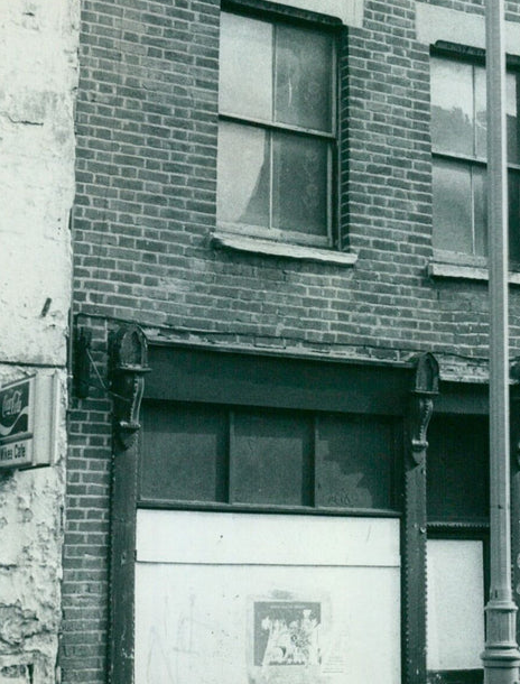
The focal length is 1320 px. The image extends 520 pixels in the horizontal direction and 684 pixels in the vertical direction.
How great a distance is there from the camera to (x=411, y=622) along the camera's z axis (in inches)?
421

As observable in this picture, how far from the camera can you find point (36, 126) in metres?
9.64

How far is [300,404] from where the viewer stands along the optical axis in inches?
414

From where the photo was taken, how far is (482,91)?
12.0 metres

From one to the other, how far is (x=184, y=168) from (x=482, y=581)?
4.36m

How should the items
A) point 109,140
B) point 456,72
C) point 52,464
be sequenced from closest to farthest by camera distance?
1. point 52,464
2. point 109,140
3. point 456,72

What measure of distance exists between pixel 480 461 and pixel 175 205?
11.8 feet

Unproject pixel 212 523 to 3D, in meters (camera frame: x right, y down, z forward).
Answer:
(-0.36, 1.38, 10.12)

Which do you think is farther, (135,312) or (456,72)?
(456,72)

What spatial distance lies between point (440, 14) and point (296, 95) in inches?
64.6

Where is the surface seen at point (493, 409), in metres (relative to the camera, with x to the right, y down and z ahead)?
(1.63, 0.47, 9.13)

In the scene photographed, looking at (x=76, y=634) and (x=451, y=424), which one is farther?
(x=451, y=424)

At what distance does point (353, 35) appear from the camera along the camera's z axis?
11.2 metres

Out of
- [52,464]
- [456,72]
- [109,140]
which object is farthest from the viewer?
[456,72]

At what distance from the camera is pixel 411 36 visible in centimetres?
1148

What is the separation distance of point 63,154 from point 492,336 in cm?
339

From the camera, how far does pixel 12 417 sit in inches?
347

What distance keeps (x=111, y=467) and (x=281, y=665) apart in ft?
6.83

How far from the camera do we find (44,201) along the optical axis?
31.5 ft

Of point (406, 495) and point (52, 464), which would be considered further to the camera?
point (406, 495)

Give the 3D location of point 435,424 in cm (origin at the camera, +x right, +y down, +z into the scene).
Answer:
(151, 71, 1135)

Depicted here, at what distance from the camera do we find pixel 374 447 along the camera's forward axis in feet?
35.9

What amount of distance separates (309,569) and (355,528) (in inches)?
20.8
